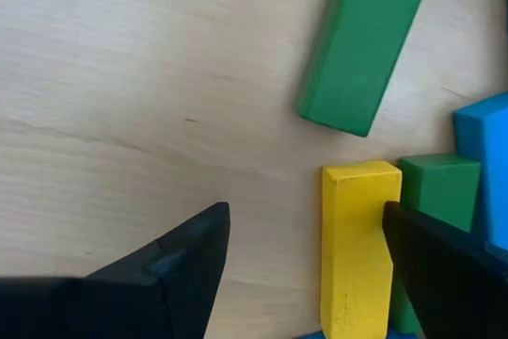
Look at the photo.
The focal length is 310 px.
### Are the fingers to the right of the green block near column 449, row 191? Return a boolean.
false

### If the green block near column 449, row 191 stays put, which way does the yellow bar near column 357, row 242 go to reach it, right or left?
right

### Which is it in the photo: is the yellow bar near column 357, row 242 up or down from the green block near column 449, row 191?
down

